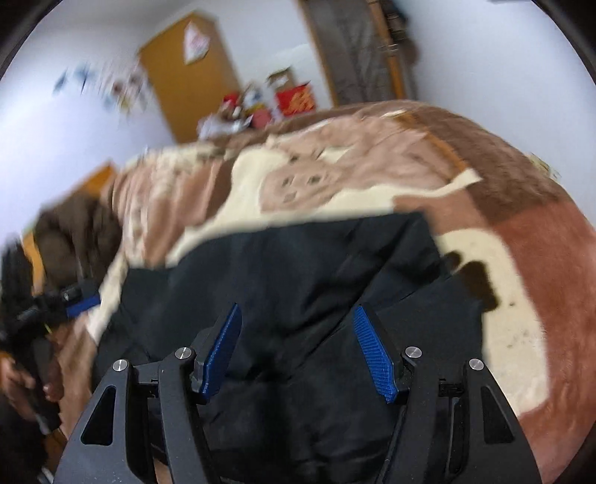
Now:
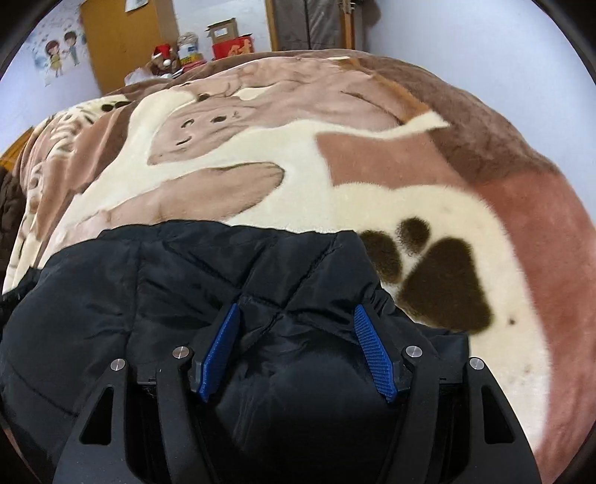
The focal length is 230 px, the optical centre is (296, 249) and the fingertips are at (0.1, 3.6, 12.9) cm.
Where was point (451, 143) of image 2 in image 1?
[481, 194]
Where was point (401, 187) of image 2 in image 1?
[446, 232]
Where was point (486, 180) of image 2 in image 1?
[501, 219]
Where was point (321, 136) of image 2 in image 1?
[396, 199]
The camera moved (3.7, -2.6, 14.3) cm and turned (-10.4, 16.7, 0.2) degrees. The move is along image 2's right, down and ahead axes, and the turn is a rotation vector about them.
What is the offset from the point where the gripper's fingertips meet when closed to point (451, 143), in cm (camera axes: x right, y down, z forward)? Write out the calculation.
Match in image 1: (481, 194)
Lens distortion: too large to triangulate
Depth by eye ~ 21.4 cm
Right of the camera ~ 19.2 cm
Down from the camera ~ -13.2 cm
Offset = (right, down, depth) - fingertips = (19.2, -13.2, 21.4) - (0.1, 3.6, 12.9) = (19.1, -16.8, 8.5) cm
Between the fingers? no
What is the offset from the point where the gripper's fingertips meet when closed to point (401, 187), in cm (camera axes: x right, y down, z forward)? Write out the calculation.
Match in image 1: (446, 232)
Lens distortion: too large to triangulate
Depth by eye ~ 19.4 cm
Right of the camera ~ 9.9 cm
Down from the camera ~ -5.8 cm
Offset = (right, down, depth) - fingertips = (9.9, -5.8, 19.4) - (0.1, 3.6, 12.9) = (9.8, -9.4, 6.5) cm
Between the fingers? no
